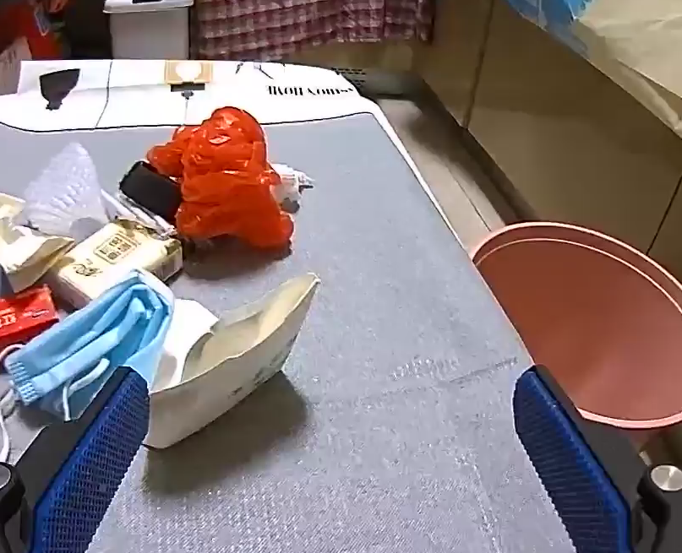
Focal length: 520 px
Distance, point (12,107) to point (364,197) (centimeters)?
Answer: ~43.5 centimeters
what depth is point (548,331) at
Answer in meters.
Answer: ~0.550 meters
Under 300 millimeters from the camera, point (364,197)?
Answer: no
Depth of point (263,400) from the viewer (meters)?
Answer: ~0.265 meters
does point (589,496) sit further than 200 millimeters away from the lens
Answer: no
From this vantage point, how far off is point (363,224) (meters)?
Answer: ~0.389 meters
